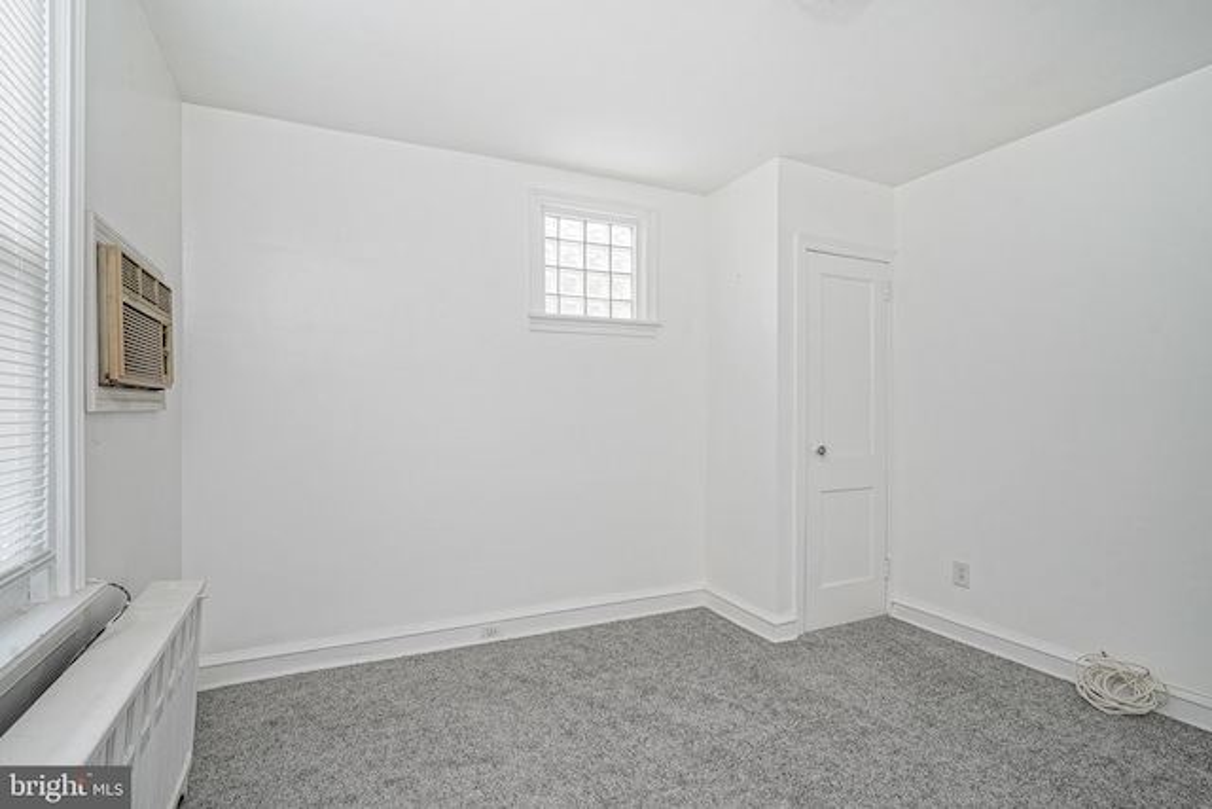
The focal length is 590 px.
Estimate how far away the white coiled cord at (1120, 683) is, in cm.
242.2
